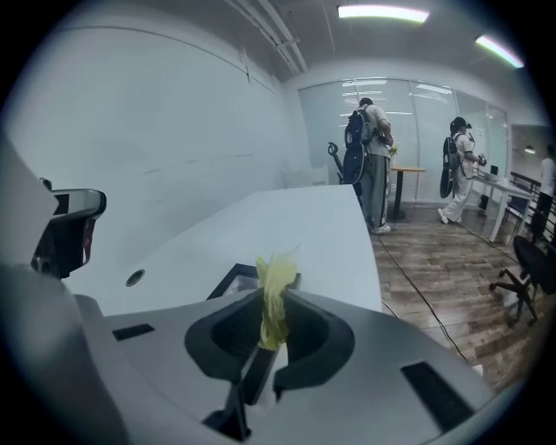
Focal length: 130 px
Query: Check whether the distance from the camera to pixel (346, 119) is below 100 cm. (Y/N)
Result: N
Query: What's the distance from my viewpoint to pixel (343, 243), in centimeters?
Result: 22.8 cm
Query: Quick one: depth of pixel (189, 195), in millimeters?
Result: 690 mm
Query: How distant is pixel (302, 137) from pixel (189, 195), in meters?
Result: 2.209 m
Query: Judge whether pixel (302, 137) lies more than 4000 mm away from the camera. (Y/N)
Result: N
